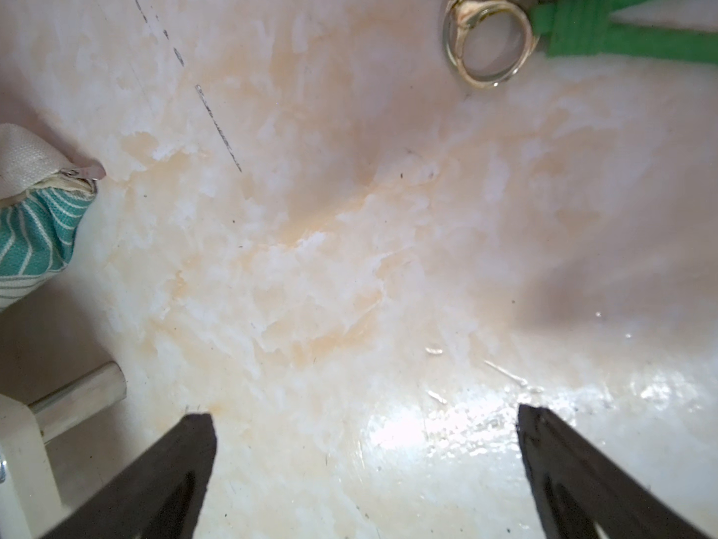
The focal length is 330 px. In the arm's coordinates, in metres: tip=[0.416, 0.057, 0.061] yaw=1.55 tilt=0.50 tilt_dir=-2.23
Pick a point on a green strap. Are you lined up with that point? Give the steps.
Green strap: pixel (576, 23)
Spot straight below the gripper: (414, 356)
Error right in the picture ≈ 0.046 m
Error up in the picture ≈ 0.108 m
Picture right, in the arm's axes = (cos(yaw), sin(yaw)) = (cos(1.55), sin(1.55)) = (0.021, 1.000)
Picture up, in the arm's axes = (-sin(yaw), cos(yaw)) = (-1.000, 0.021)
Move = error right * picture right + error up * picture up = 0.046 * (0.021, 1.000) + 0.108 * (-1.000, 0.021) = (-0.107, 0.048) m
Goal = tip + move = (0.416, 0.057) + (-0.107, 0.048) = (0.309, 0.105) m
Distance to move = sqrt((-0.107)^2 + 0.048^2) = 0.117 m
Lined up (within 0.02 m)? 0.117 >= 0.02, so no
